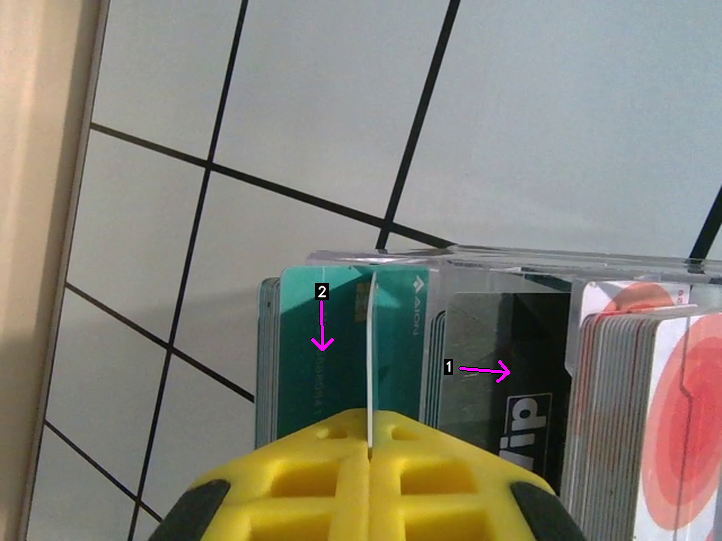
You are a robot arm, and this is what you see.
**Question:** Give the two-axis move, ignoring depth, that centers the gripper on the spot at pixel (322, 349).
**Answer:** Left by 0.011 m; up by 0.005 m

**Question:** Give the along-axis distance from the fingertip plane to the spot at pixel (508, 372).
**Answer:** 0.022 m

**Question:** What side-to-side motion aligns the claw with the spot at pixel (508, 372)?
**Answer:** Right by 0.036 m

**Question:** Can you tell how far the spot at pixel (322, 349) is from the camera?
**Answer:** 0.112 m

